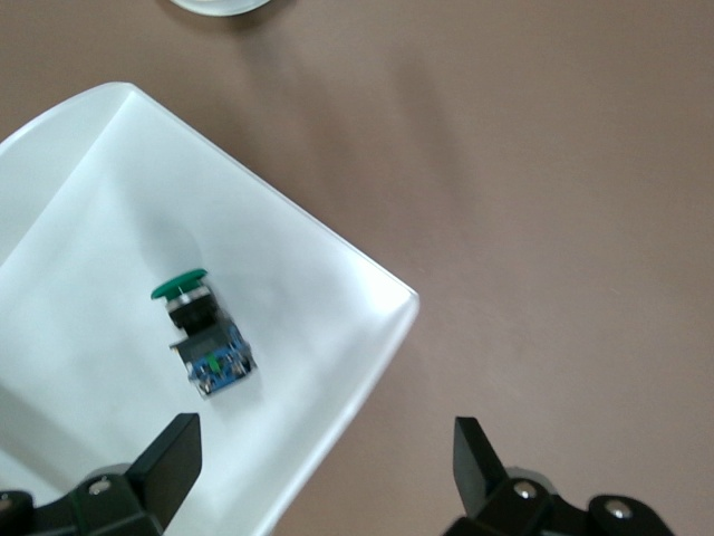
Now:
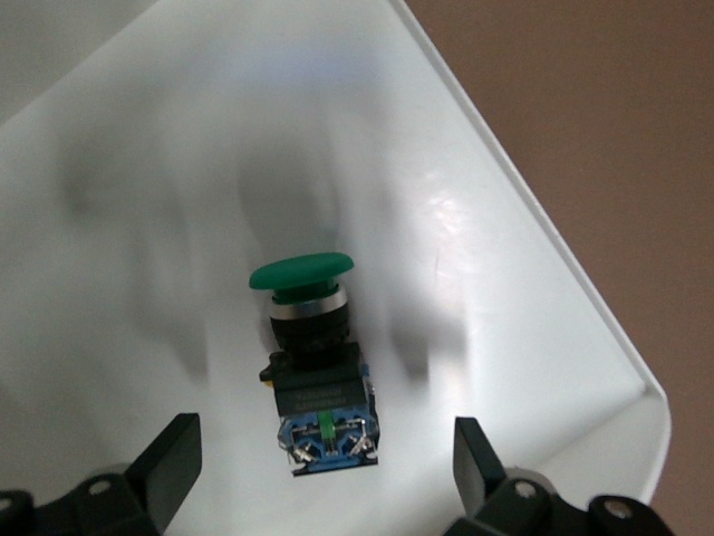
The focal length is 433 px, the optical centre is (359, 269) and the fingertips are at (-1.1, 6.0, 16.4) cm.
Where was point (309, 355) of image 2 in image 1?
[191, 325]
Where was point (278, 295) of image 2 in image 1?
[167, 298]
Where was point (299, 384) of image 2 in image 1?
[190, 343]
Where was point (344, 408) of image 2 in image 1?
[218, 349]
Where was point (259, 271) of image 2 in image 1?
[156, 291]
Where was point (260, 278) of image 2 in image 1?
[156, 293]
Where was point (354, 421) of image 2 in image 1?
[227, 356]
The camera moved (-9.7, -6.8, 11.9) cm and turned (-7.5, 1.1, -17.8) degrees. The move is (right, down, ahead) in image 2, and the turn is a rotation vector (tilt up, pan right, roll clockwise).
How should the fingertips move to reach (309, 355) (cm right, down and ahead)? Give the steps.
Match in image 1: (191, 325)
Lens distortion: small
Corrected for the turn = (191, 325) rotated by (7.5, -1.1, 17.8) degrees = (181, 214)
Shift in y = 214 - 355 = -141 px
Pixels from centre = 214 - 269 = -55 px
Depth = (focal length * move down - pixels from centre * move ahead) / shift = (433 * (-6.8) - (-55) * 11.9) / (-141) = (-2944.4 - (-654.5)) / (-141) = -2289.9 / (-141) = 16.2 cm
Right of the camera = (x - centre x) * depth / focal length = (309 - 359) * 16.2 / 433 = -1.9 cm
Down from the camera = (y - centre y) * depth / focal length = (355 - 269) * 16.2 / 433 = 3.2 cm
From the fingertips = (right, down, depth) - fingertips = (-1.9, 3.2, 16.2) - (-1.1, 6.0, 16.4) = (-0.8, -2.8, -0.2) cm
Between the fingers? no
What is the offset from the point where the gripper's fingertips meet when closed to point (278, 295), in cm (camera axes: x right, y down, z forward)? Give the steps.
Match in image 1: (167, 298)
Lens distortion: small
Corrected for the turn = (167, 298) rotated by (7.5, -1.1, 17.8) degrees = (164, 180)
Shift in y = 180 - 295 = -115 px
Pixels from centre = 180 - 269 = -89 px
Depth = (focal length * move down - pixels from centre * move ahead) / shift = (433 * (-6.8) - (-89) * 11.9) / (-115) = (-2944.4 - (-1059.1)) / (-115) = -1885.3 / (-115) = 16.4 cm
Right of the camera = (x - centre x) * depth / focal length = (278 - 359) * 16.4 / 433 = -3.1 cm
Down from the camera = (y - centre y) * depth / focal length = (295 - 269) * 16.4 / 433 = 1.0 cm
From the fingertips = (right, down, depth) - fingertips = (-3.1, 1.0, 16.4) - (-1.1, 6.0, 16.4) = (-2.0, -5.0, 0.0) cm
Between the fingers? no
